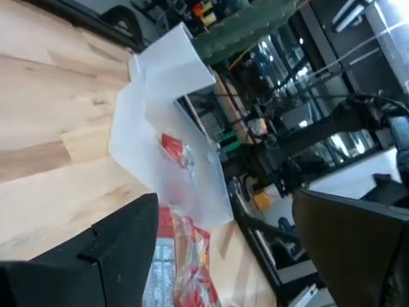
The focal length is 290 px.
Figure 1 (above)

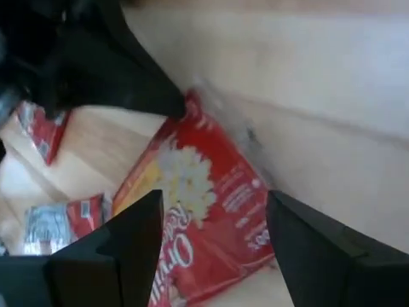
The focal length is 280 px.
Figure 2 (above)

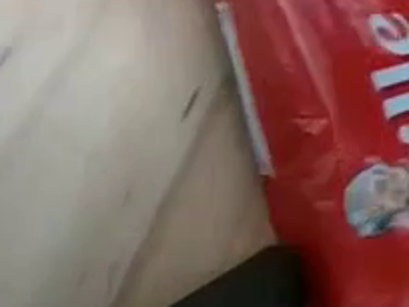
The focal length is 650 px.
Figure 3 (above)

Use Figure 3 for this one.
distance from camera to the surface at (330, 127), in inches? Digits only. 3.3
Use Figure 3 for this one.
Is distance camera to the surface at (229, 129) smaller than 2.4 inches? No
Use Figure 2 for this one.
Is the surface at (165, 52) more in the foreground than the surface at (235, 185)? No
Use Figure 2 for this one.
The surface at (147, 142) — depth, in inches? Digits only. 8.4
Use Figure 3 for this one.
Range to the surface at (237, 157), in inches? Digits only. 3.7
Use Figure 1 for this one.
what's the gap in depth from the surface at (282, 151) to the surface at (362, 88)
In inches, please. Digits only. 128.8
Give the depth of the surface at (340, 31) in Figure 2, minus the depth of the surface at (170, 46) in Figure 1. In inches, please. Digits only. -15.6
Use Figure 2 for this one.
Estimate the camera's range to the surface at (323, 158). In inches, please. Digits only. 5.4
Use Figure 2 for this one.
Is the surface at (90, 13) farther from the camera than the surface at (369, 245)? Yes
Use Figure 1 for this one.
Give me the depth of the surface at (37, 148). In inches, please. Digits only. 10.5
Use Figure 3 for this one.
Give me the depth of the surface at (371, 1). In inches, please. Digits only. 3.4
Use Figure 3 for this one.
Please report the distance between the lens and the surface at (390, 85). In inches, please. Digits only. 3.5
